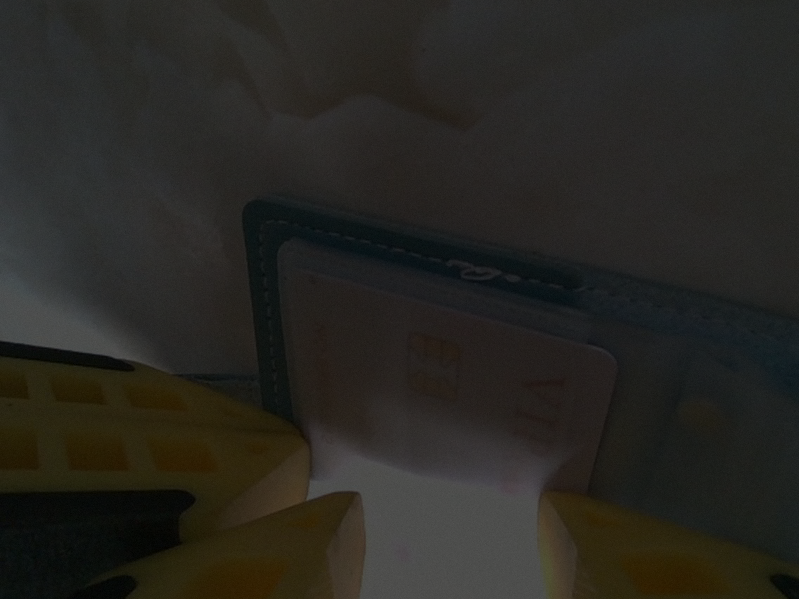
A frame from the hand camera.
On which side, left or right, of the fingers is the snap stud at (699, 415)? Right, that's it.
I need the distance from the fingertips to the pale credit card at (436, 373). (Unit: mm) 25 mm, roughly.
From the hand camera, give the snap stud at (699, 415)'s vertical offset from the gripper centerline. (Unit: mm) Just 26 mm up.
